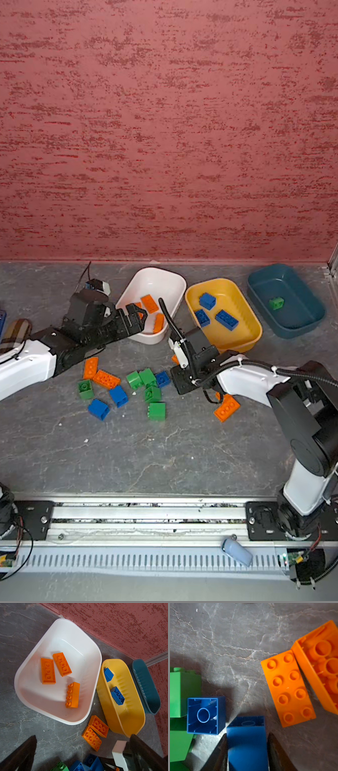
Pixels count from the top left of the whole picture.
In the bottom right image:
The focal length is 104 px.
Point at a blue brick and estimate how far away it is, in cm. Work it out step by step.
Location: (246, 751)
Edge pixels: (227, 747), (267, 745)
Apparent span = √((267 - 227)² + (747 - 745)²) = 40 px
True span ≈ 3.0 cm
Depth = focal length × true span / apparent span = 104 × 3.0 / 40 = 7.8 cm
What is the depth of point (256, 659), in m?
0.12
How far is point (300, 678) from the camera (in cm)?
9.7
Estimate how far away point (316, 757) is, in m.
0.10
